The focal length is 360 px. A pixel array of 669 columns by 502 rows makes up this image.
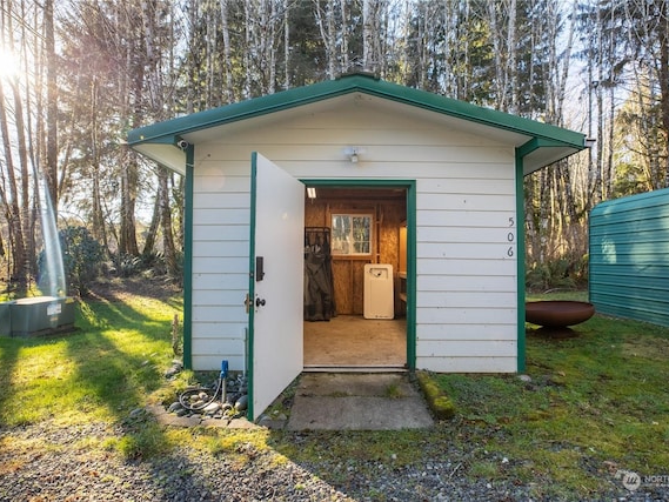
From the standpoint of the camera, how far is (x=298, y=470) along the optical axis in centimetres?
215

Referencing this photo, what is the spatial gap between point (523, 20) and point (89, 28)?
12.0 meters

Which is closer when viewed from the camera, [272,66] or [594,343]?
[594,343]

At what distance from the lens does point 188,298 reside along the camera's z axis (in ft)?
11.8

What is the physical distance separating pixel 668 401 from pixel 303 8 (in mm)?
13610

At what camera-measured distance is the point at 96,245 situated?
24.1ft

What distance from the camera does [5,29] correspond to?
993cm

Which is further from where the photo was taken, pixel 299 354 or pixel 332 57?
pixel 332 57

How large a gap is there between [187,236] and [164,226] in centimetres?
596

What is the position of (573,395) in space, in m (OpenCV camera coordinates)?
(2.07, 1.25, 3.14)

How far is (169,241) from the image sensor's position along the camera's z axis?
29.5 ft

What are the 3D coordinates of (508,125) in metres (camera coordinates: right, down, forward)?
(1.57, -1.13, 3.26)

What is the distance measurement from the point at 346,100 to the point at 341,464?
3083mm

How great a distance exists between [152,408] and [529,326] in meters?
5.52

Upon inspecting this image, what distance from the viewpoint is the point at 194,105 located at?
10953 millimetres

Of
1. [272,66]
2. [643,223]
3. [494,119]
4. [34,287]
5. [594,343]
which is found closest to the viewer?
[494,119]

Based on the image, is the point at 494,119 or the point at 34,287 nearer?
the point at 494,119

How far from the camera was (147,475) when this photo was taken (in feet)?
6.88

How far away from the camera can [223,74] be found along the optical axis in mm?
11072

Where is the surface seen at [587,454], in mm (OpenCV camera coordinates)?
(1590, 1280, 2282)

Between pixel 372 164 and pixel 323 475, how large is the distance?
2.72 m

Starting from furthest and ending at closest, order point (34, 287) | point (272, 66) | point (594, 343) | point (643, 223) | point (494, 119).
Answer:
1. point (272, 66)
2. point (34, 287)
3. point (643, 223)
4. point (594, 343)
5. point (494, 119)

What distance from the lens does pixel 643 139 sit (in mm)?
10252
